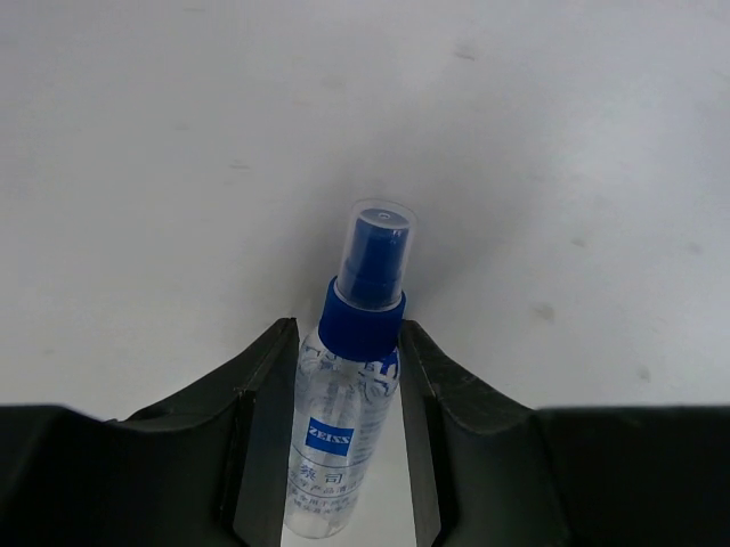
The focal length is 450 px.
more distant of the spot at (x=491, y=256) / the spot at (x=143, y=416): the spot at (x=491, y=256)
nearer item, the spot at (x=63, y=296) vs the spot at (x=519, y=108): the spot at (x=519, y=108)
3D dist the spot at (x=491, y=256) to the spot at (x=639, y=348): 6.1 cm
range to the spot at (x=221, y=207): 13.6 cm
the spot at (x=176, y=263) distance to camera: 14.8 cm
